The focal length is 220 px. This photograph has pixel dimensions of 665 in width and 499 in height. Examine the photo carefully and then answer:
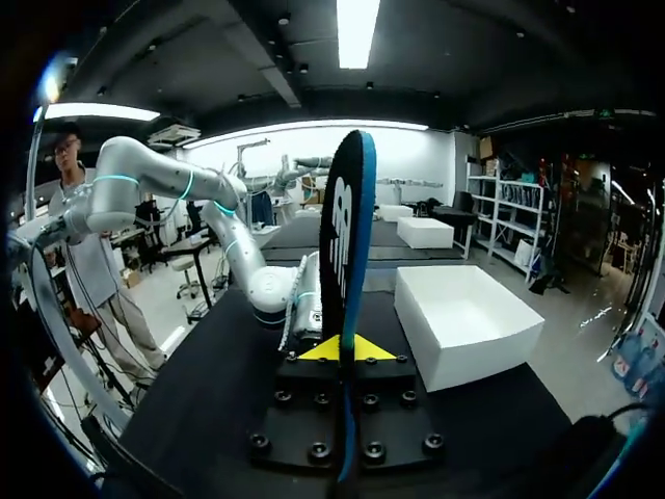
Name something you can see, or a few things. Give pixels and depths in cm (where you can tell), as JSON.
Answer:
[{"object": "white shoebox", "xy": [469, 333], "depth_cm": 53.7}, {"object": "insole", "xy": [343, 229]}]

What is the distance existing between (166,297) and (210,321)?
2.428 metres

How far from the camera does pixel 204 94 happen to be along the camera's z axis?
9.121ft

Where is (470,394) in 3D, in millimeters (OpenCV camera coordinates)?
(266, 302, 351)

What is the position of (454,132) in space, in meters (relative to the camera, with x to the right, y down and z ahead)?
(2.424, -2.815, 3.978)

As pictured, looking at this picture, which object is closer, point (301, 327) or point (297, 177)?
point (301, 327)

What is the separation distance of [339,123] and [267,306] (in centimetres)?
460.4

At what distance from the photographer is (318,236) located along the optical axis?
5.488 feet

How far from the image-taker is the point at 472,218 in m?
3.096

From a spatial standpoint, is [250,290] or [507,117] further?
[507,117]

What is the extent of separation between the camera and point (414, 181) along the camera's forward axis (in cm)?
373.0

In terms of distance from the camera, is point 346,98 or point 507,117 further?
point 346,98

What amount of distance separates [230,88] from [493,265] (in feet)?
19.603

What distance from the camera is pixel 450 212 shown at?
131.19 inches

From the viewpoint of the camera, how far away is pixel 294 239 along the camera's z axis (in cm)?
157.8

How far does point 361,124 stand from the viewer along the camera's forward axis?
4036 millimetres

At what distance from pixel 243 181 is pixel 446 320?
174.5 cm

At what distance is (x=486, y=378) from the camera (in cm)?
37.8
